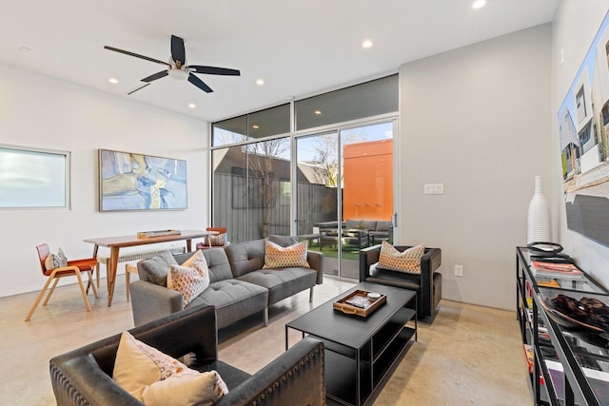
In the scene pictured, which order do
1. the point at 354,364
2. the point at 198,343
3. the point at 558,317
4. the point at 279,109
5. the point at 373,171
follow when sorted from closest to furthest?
1. the point at 558,317
2. the point at 198,343
3. the point at 354,364
4. the point at 373,171
5. the point at 279,109

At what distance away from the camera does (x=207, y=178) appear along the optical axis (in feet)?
21.7

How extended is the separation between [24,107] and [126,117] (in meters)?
1.35

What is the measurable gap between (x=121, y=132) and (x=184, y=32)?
277cm

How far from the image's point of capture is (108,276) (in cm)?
351

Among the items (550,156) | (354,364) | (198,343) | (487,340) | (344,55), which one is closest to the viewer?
(198,343)

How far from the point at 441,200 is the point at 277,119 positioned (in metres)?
3.41

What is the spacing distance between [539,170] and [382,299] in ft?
7.92

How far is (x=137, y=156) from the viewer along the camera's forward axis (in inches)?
203

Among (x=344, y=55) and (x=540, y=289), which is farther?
(x=344, y=55)

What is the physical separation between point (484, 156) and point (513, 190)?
0.50 metres

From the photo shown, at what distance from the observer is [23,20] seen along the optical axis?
2.91m

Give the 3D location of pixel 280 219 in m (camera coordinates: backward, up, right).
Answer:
(-5.52, -0.33, -0.49)

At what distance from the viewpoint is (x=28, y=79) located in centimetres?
400

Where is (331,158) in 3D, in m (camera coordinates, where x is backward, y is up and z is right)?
(-4.79, 0.78, 0.47)

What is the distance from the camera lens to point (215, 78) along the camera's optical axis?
14.1 ft

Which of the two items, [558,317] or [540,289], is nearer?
[558,317]

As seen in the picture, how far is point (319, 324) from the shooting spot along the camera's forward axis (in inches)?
75.2

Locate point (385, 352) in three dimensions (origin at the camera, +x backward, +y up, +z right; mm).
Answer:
(-2211, -1208, 658)

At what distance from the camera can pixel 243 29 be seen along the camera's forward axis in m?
3.09

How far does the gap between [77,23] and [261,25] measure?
1.99 meters

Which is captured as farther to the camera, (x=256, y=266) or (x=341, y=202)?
(x=341, y=202)

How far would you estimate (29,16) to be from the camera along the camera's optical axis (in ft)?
9.35
